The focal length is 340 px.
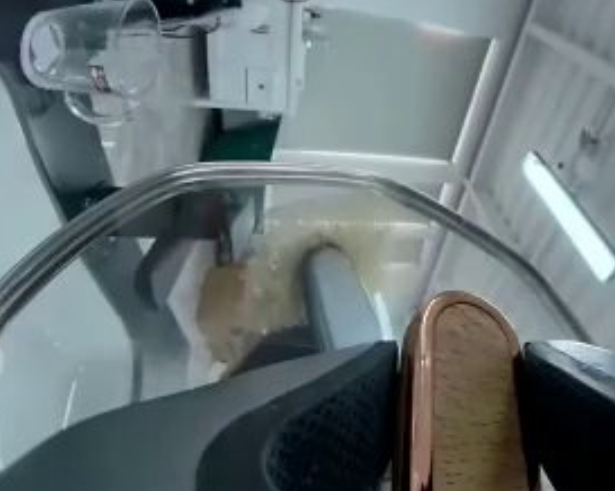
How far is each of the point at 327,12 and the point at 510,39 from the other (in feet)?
5.547

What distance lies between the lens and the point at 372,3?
2.318 meters

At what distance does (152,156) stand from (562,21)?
3.241 metres

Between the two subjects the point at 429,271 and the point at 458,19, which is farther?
the point at 429,271

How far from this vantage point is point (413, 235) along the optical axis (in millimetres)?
4528

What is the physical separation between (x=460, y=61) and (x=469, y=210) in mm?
1770

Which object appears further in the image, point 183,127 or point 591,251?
point 183,127

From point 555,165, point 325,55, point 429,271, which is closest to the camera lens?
point 555,165

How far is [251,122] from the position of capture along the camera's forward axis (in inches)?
118.97

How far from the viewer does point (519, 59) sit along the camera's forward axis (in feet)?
7.666

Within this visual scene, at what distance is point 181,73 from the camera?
2.310 m

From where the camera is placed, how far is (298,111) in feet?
10.561

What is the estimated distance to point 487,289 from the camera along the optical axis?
138.70 inches

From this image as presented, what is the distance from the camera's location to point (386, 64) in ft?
9.079

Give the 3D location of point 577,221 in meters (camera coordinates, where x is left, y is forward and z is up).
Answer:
(-1.599, 1.640, 0.087)

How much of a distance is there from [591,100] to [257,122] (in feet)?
8.992

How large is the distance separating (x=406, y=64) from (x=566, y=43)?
144.0 cm

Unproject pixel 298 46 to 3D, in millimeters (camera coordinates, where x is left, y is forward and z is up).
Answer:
(148, 2271, 1380)

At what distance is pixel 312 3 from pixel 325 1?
110mm

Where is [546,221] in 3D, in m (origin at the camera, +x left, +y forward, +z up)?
(-1.953, 2.395, 0.138)

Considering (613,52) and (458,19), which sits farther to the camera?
(458,19)

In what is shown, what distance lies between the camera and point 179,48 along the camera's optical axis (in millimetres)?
2180

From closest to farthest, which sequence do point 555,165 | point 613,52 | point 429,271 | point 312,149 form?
point 613,52, point 555,165, point 312,149, point 429,271
